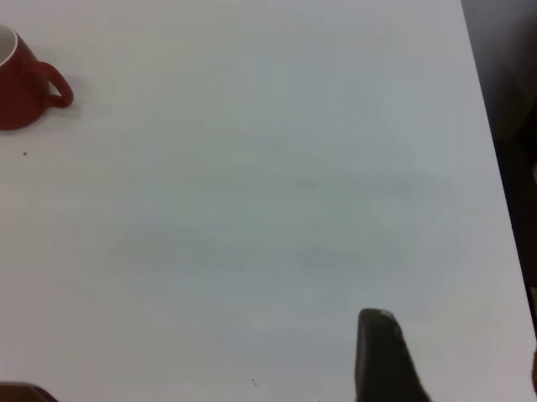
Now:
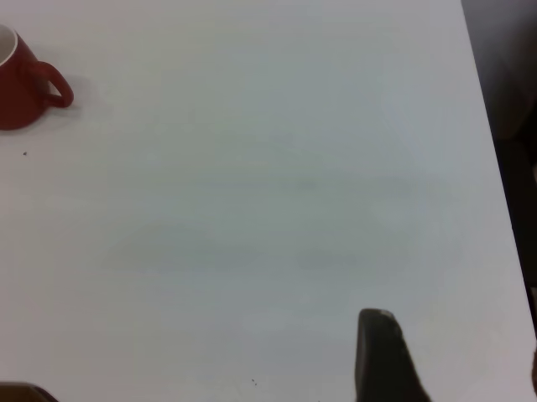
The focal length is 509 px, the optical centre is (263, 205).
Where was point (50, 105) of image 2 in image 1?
[50, 105]
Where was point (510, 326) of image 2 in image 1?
[510, 326]
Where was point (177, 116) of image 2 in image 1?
[177, 117]
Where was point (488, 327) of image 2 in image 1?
[488, 327]
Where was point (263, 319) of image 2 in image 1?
[262, 319]
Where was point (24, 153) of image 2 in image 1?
[24, 153]
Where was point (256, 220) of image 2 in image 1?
[255, 220]
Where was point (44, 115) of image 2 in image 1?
[44, 115]
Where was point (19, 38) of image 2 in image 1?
[19, 39]
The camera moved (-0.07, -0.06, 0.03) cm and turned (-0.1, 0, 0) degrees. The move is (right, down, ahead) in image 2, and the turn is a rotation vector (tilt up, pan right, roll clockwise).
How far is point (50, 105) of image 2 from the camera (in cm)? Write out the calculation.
Match in image 1: (50, 105)
Lens distortion: small
With the camera's turn undone = (50, 105) rotated by (0.1, 0, 0) degrees = (50, 104)
Disparity in y = 104 − 105 = -1 px, too small to triangulate
Depth by eye ≈ 60.0 cm
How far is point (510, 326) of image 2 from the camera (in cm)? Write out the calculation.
Match in image 1: (510, 326)
Lens distortion: small
With the camera's turn undone = (510, 326) rotated by (0.1, 0, 0) degrees = (510, 325)
Disparity in y = 325 − 326 = -1 px, too small to triangulate
Depth by eye ≈ 47.9 cm
